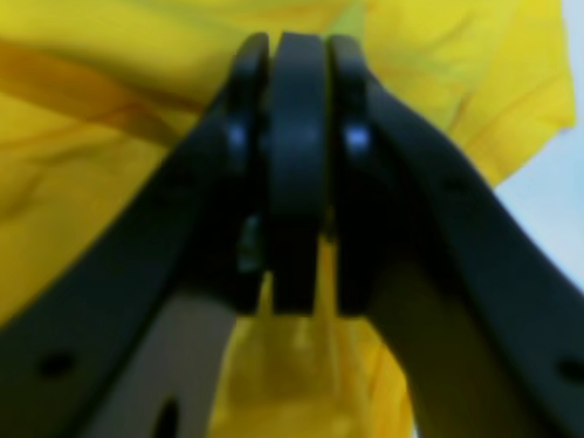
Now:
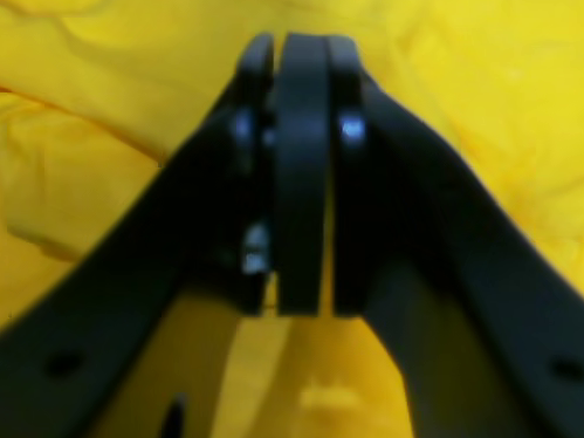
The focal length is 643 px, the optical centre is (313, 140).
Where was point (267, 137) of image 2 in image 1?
on the gripper
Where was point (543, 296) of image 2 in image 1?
on the gripper
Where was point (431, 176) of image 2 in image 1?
on the gripper
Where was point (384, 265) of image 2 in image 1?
on the gripper
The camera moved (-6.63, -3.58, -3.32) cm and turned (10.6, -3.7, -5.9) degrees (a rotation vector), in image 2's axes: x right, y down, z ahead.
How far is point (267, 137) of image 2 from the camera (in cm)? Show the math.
In image 1: it moves with the camera, so can't triangulate
Depth ≈ 9.4 cm
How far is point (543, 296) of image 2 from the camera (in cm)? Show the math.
In image 1: it moves with the camera, so can't triangulate
Depth ≈ 6.6 cm
